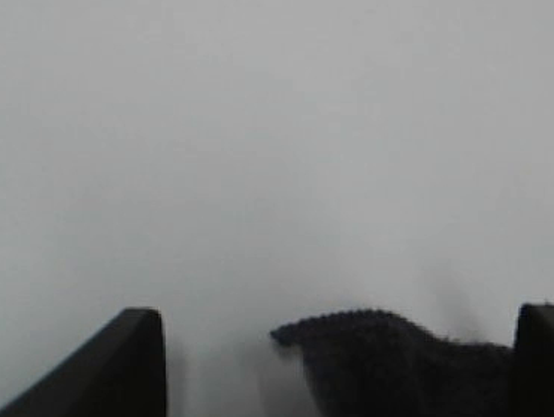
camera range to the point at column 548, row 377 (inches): 4.1
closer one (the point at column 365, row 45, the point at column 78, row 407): point at column 78, row 407
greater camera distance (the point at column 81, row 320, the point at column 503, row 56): point at column 503, row 56
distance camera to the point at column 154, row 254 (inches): 6.7
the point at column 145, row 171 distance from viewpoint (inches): 7.3
